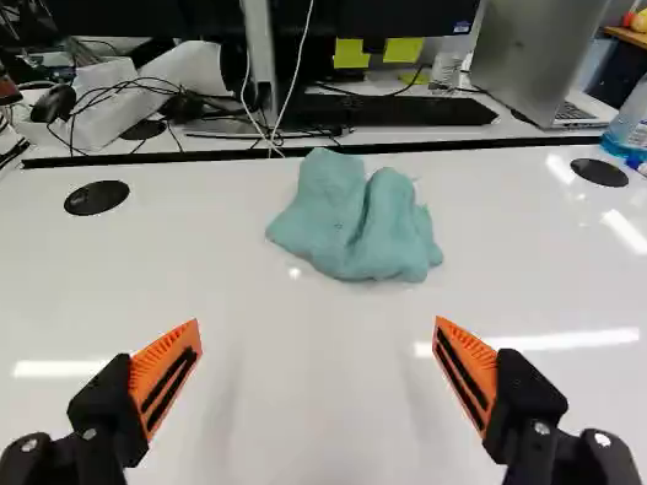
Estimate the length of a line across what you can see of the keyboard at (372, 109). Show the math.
True size ≈ 42.6 cm
Opposite edges: (286, 111), (487, 108)
Apparent size = √((487 − 286)² + (111 − 108)²) = 201 px
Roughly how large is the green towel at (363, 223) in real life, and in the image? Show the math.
True size ≈ 20.8 cm
Opposite edges: (298, 190), (440, 263)
Apparent size = √((440 − 298)² + (263 − 190)²) = 160 px
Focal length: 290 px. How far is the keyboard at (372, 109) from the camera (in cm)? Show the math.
Distance from the camera = focal length × true size / apparent size = 290 × 42.6 / 201 = 61.5 cm
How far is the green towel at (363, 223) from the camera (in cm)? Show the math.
Distance from the camera = focal length × true size / apparent size = 290 × 20.8 / 160 = 37.7 cm
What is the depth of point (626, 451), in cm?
9.4
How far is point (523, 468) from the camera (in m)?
0.092
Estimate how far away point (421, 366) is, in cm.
26.9
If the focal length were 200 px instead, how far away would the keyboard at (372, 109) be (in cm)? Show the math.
Distance from the camera = focal length × true size / apparent size = 200 × 42.6 / 201 = 42.4 cm
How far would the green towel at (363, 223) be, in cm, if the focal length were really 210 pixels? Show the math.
Distance from the camera = focal length × true size / apparent size = 210 × 20.8 / 160 = 27.3 cm
